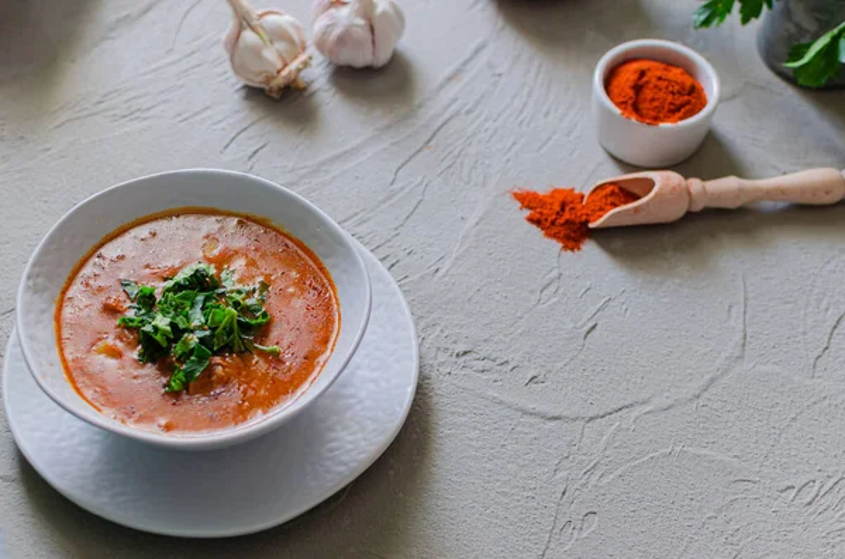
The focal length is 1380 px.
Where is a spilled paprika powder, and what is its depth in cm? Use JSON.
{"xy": [571, 211], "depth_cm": 74.4}
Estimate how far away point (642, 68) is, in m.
0.783
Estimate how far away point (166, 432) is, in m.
0.579
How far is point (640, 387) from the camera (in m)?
0.675
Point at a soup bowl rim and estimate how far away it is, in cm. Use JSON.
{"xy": [227, 431], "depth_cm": 57.7}
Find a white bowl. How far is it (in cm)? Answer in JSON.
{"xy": [161, 200], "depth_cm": 64.8}
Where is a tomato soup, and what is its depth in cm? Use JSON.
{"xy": [224, 369], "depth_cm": 59.6}
